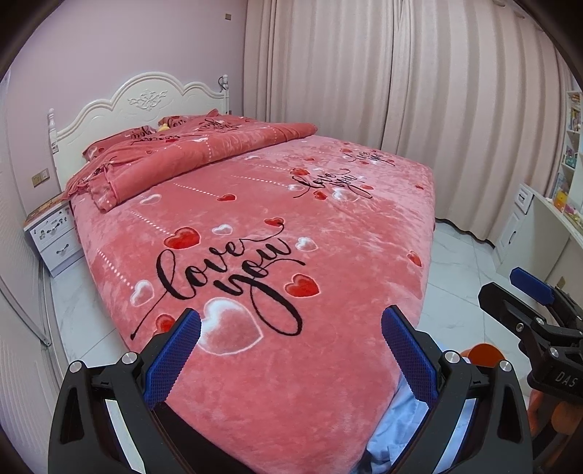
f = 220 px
Input: Along the viewing direction, how far away is the bed located at 254,226? No need to be exact. Tell me briefly.
Output: Approximately 21 inches.
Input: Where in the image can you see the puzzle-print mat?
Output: No puzzle-print mat in view, so I can't say.
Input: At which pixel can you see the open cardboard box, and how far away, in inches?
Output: I can't see the open cardboard box here.
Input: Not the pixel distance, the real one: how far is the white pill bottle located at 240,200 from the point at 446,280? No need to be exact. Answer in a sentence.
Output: I don't see the white pill bottle anywhere in the frame.
